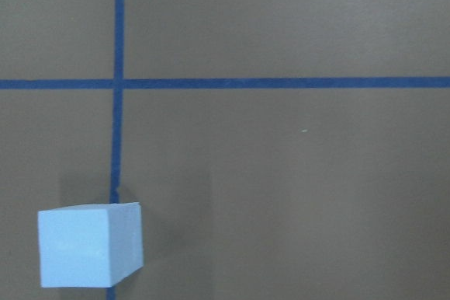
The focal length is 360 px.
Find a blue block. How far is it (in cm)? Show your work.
Pixel: (90, 242)
Edges: (39, 247), (141, 244)
Size in the image = √((141 − 39)² + (247 − 244)²) = 102 px
Physical size ≈ 8.3 cm
Depth = focal length × physical size / size in the image = 360 × 8.3 / 102 = 29.3 cm
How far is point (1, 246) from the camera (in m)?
0.355
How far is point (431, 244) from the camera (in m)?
0.307
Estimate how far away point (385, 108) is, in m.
0.319
